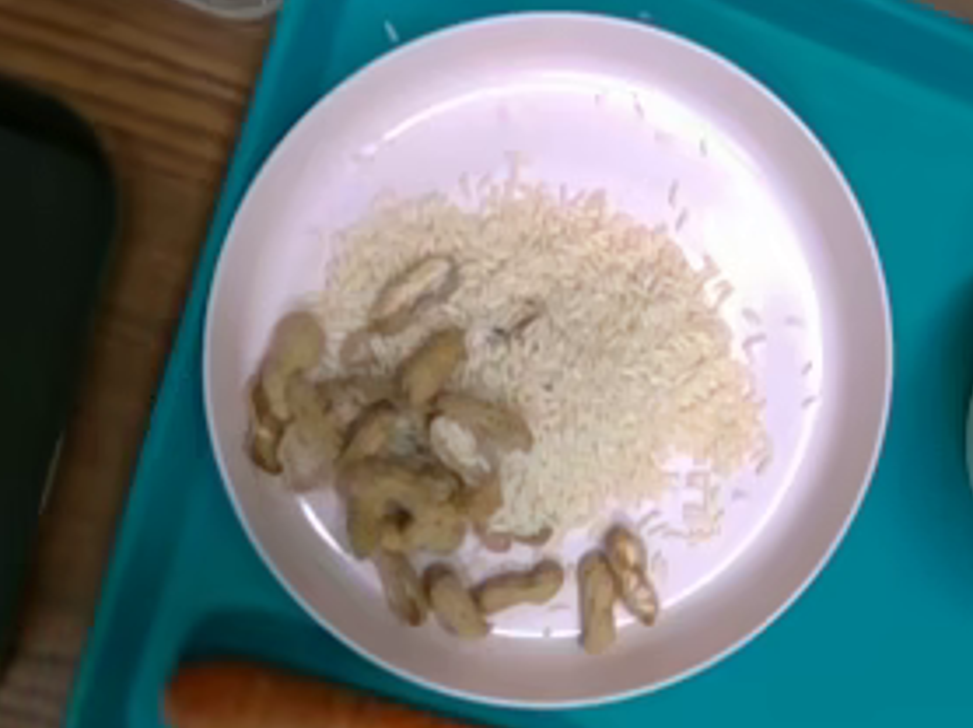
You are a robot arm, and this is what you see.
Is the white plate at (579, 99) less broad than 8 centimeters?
nope
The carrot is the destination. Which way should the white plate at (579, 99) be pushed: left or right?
left
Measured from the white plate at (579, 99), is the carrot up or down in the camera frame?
down
